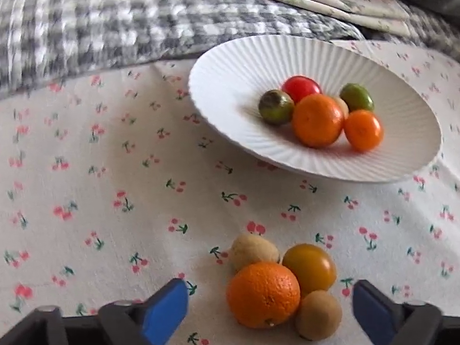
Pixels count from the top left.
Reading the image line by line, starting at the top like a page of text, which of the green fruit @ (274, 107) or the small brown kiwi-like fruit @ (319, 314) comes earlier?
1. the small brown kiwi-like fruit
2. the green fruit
2.
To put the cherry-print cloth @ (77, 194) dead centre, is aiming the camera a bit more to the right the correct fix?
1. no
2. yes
1.
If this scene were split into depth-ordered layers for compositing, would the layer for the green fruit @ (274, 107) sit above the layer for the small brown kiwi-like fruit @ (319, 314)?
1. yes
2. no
2.
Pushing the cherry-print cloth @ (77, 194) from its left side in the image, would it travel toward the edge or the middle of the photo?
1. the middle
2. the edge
1.
